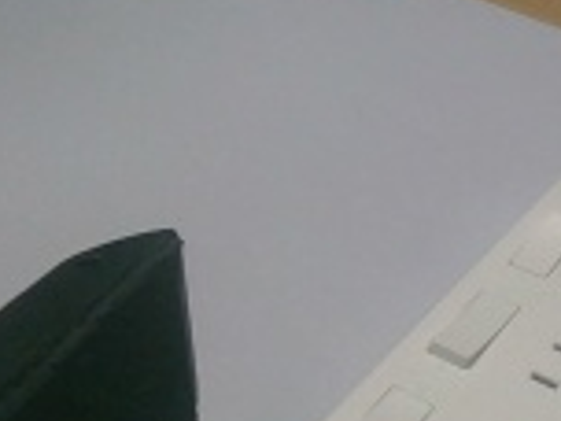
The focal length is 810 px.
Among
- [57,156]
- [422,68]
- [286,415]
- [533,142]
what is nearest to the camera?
[286,415]

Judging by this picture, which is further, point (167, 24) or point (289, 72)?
point (167, 24)

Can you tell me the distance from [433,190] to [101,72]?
20.6 cm

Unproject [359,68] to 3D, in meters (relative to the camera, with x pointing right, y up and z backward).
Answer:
(0.042, 0.074, -0.420)

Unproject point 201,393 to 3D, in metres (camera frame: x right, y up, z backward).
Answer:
(-0.023, -0.056, -0.256)

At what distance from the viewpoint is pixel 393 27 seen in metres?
0.455

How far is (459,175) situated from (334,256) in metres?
0.071

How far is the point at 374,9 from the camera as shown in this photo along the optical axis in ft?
1.576

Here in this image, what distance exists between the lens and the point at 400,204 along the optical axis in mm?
320

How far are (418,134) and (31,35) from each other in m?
0.248

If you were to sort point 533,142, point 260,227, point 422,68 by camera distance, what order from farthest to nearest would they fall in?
1. point 422,68
2. point 533,142
3. point 260,227

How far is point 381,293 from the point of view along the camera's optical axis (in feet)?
0.920

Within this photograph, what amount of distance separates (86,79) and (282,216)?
167 mm

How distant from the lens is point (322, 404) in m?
0.245

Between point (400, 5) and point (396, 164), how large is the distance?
6.78 inches

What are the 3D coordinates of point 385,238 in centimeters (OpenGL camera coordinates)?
(4.0, -1.0, -30.4)

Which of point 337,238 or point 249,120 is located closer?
point 337,238

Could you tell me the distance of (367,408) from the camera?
21.1cm

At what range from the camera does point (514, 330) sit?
223mm

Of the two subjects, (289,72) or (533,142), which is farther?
(289,72)

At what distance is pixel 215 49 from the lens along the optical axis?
457 mm

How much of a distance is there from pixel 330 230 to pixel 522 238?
8.2cm

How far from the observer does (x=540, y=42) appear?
0.422 metres
